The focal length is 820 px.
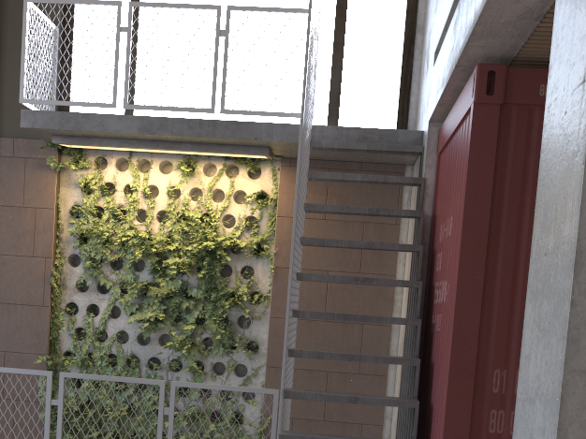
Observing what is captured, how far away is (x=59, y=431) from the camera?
620cm

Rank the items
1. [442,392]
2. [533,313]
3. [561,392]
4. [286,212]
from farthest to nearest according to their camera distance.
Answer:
[286,212], [442,392], [533,313], [561,392]

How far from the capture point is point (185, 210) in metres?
8.55

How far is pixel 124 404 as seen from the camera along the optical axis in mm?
8337

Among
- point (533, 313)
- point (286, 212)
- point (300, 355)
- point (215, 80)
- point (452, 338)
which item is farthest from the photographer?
point (286, 212)

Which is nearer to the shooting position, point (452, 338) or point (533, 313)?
point (533, 313)

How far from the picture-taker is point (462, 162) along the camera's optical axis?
18.5 ft

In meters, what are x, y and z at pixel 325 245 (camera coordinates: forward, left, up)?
(6.71, -0.26, -0.21)

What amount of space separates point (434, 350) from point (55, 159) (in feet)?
14.7

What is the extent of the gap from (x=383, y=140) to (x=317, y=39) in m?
1.03

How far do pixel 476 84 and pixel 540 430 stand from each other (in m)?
3.25

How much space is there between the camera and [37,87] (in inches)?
321

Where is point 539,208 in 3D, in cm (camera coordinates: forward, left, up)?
(268, -78, 3)

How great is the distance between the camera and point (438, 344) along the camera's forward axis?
5.89m

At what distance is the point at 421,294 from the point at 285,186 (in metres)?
2.02

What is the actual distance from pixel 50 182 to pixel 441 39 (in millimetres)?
4143

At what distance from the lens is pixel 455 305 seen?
5.12 metres

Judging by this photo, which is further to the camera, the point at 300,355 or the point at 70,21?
the point at 70,21

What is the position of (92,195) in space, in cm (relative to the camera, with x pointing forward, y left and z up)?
(861, 208, 25)

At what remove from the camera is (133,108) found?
25.2 feet

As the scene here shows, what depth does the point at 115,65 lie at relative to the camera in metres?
7.71

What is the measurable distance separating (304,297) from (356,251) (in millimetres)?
681

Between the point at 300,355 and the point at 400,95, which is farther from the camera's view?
the point at 400,95
